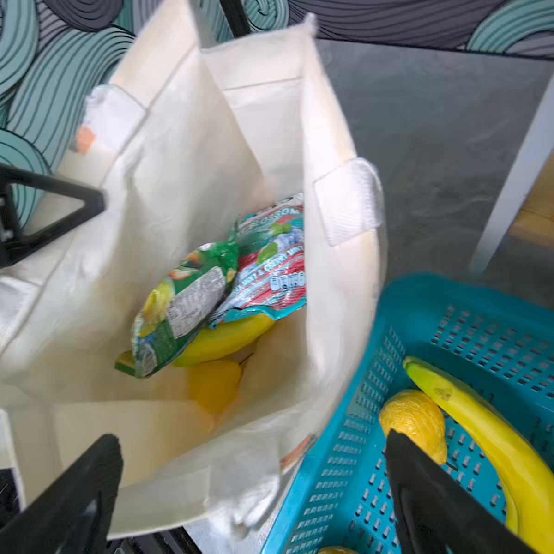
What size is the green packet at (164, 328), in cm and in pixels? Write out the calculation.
Physical size ≈ 13.4 cm
Opposite edges: (133, 375), (222, 242)
Size in the image = √((222 − 133)² + (375 − 242)²) = 160 px
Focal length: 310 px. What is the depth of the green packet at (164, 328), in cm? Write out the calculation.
Distance from the camera = focal length × physical size ÷ size in the image = 310 × 13.4 ÷ 160 = 26.0 cm
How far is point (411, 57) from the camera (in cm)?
48.3
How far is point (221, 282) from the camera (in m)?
0.280
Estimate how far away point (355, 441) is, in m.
0.295
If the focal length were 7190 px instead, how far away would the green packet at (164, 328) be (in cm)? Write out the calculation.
Distance from the camera = focal length × physical size ÷ size in the image = 7190 × 13.4 ÷ 160 = 602.2 cm
